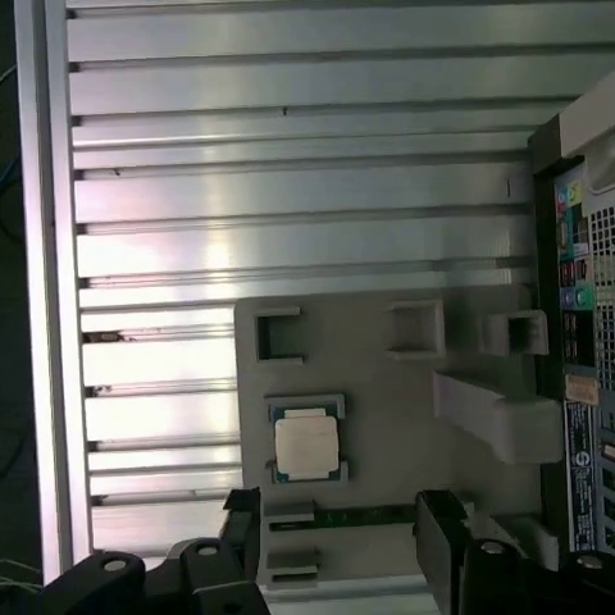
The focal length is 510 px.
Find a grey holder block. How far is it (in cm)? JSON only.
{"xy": [516, 332], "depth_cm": 35.4}
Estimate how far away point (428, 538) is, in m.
0.14
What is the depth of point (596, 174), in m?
0.31
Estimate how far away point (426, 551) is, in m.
0.14
